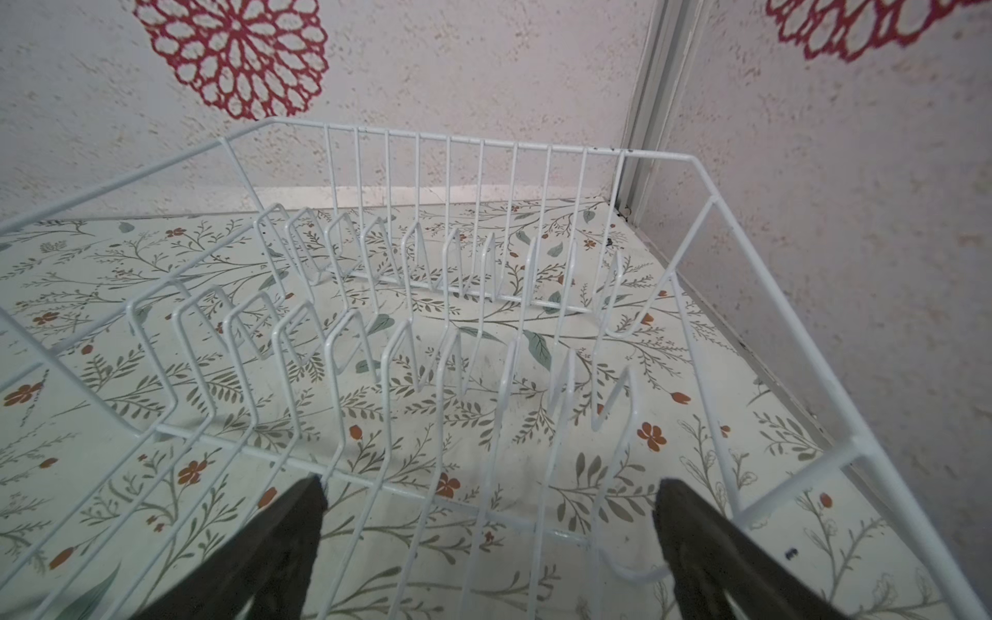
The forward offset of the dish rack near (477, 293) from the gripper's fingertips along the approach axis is 21 centimeters.
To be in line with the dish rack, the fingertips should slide 1 centimeter to the left.
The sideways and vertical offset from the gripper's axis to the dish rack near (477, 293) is 1 centimeter to the left and 4 centimeters down.
